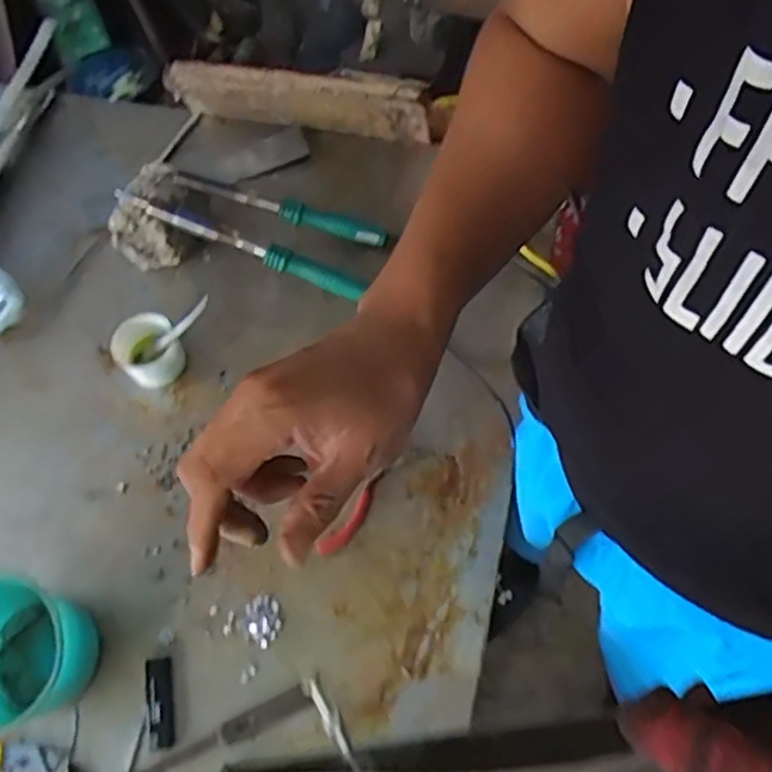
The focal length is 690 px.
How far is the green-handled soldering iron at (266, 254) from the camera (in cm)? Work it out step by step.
Opposite edges: (116, 189), (362, 293)
True size across the line of sight ≈ 30.4 cm
Size in the image = √((362 - 116)² + (293 - 189)²) = 267 px
Depth = focal length × true size / size in the image = 690 × 30.4 / 267 = 78.6 cm
